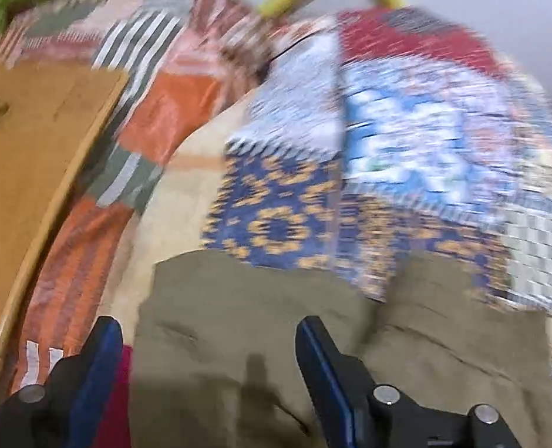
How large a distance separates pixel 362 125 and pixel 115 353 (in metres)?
0.287

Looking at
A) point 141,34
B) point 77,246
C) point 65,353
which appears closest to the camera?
point 65,353

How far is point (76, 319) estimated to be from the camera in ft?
0.854

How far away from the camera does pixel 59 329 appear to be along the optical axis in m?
0.248

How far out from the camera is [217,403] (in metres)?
0.141

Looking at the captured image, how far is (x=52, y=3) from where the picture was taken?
0.529m

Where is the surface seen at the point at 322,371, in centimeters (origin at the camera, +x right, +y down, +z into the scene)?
(1.3, 3.7, 8.6)

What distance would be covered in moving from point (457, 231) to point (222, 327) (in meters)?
0.221

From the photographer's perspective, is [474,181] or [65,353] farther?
[474,181]

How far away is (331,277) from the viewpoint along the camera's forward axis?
0.663ft

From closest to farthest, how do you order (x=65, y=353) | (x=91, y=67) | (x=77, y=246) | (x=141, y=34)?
(x=65, y=353)
(x=77, y=246)
(x=91, y=67)
(x=141, y=34)

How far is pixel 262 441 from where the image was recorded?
12.8 centimetres

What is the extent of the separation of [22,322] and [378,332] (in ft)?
0.858

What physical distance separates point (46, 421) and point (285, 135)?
0.961 ft

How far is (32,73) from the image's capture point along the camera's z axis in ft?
1.185

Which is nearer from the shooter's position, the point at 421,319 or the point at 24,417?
the point at 24,417

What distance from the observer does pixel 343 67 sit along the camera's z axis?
1.232ft

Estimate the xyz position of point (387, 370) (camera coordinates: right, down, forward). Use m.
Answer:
(0.049, 0.060, 0.140)

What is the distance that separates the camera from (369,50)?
1.300ft

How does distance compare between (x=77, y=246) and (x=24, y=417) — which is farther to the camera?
(x=77, y=246)

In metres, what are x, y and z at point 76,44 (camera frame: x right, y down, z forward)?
(-0.289, -0.280, 0.439)

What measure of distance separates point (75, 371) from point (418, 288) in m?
0.167

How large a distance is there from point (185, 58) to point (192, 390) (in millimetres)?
509
